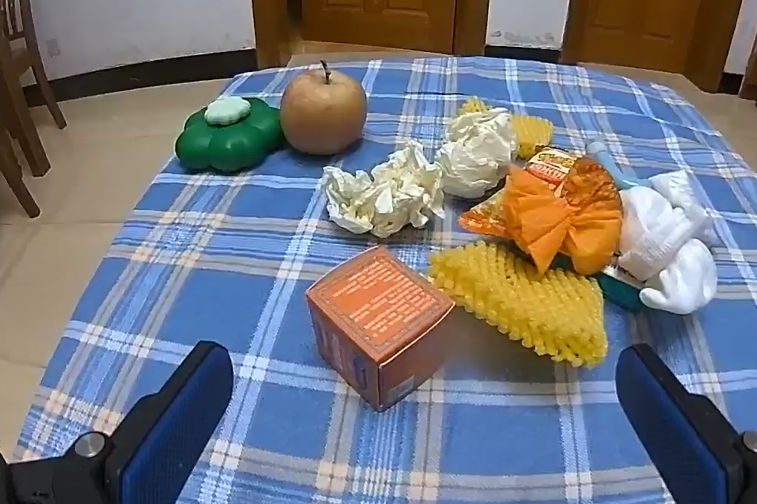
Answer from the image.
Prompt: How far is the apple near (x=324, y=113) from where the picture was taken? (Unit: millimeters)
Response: 316 millimeters

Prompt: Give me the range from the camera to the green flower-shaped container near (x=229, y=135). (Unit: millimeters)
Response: 322 millimeters

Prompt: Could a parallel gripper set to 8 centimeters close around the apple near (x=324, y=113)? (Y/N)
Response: Y

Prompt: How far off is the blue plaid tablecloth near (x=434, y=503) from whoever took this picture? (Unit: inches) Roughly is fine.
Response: 6 inches

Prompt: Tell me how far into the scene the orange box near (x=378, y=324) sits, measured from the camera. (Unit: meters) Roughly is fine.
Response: 0.17 meters

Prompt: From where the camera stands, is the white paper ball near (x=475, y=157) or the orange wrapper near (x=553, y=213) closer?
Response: the orange wrapper

